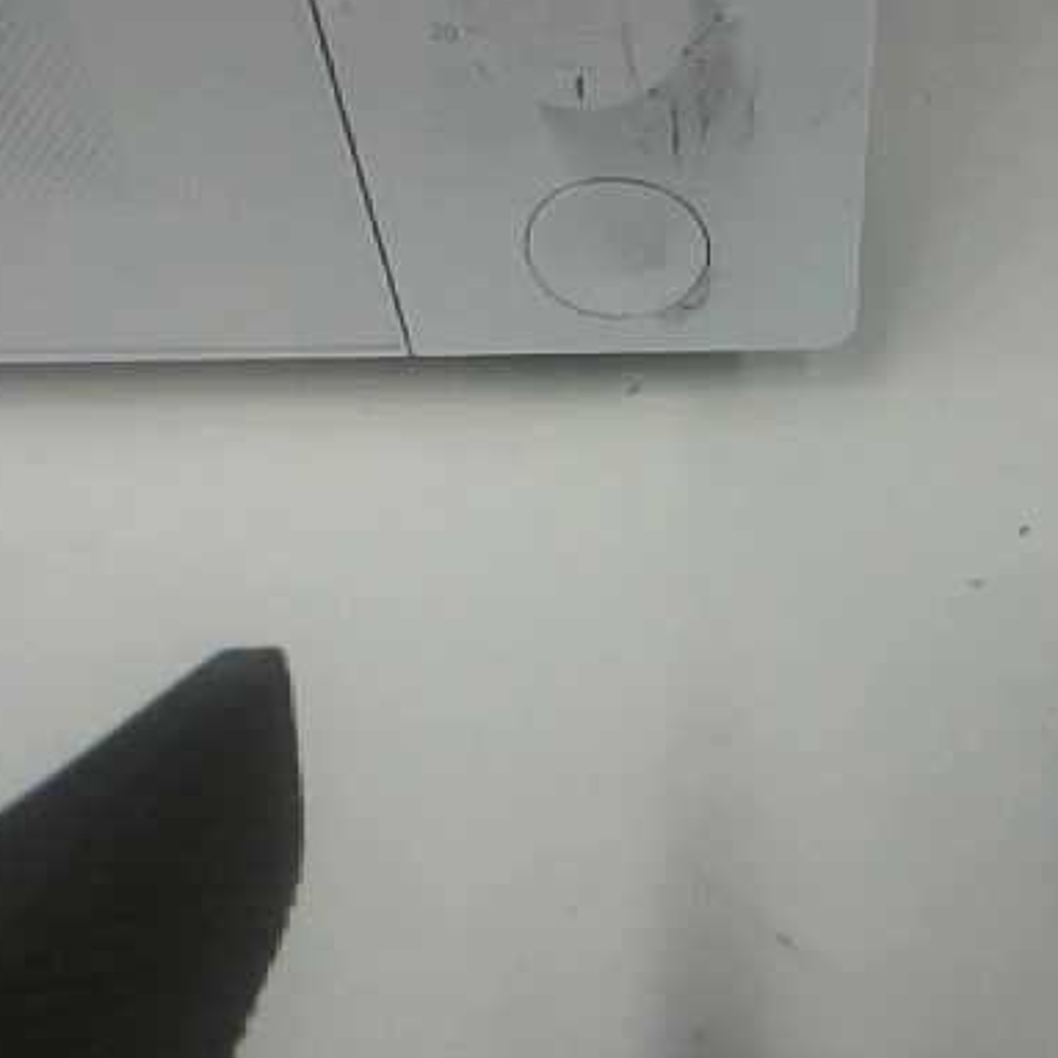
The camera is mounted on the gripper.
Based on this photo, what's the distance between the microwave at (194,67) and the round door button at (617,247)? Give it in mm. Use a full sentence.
A straight line from the microwave at (194,67) to the round door button at (617,247) would be 80 millimeters long.
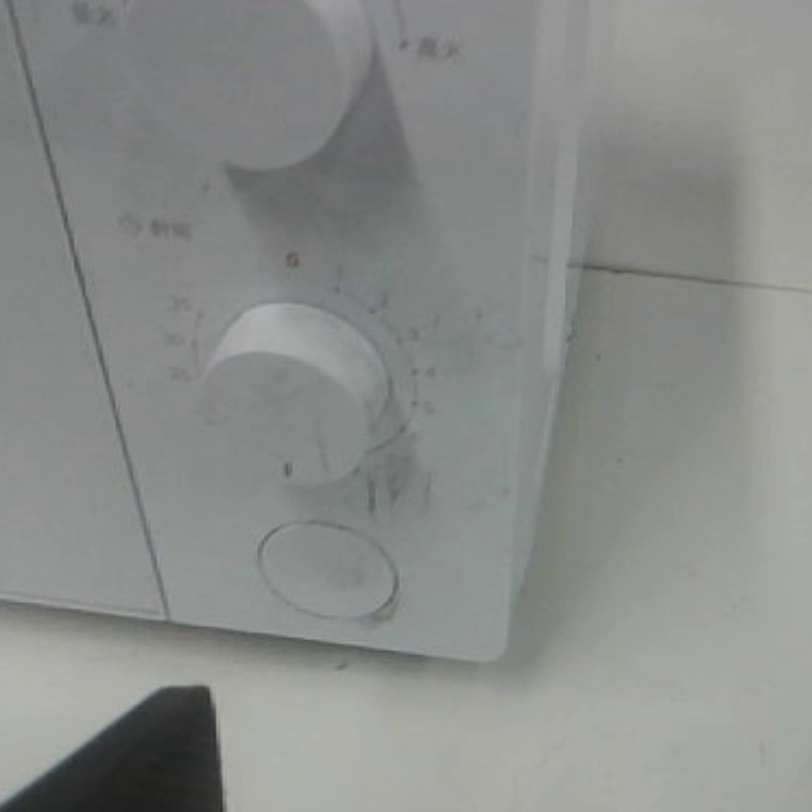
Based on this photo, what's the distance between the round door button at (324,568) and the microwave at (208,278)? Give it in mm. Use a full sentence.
A straight line from the round door button at (324,568) to the microwave at (208,278) would be 83 millimeters long.
